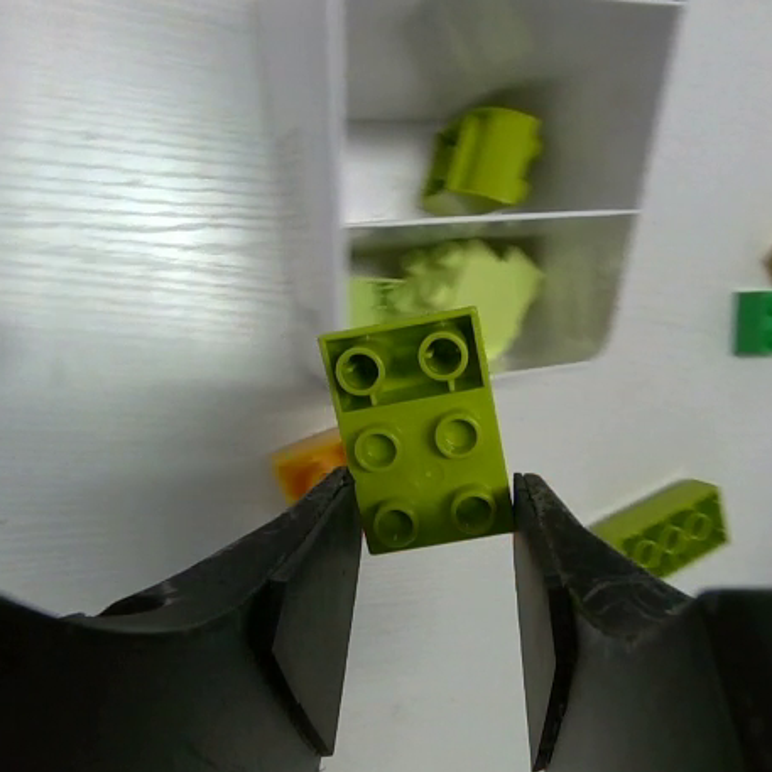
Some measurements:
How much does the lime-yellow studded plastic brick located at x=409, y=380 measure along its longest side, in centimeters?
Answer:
4.7
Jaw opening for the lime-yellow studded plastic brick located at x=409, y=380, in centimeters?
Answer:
3.2
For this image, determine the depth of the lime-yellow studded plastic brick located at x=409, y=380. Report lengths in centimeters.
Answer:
13.9
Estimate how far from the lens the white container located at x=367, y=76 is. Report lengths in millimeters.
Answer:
225
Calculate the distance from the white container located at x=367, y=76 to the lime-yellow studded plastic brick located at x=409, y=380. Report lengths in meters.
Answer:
0.139
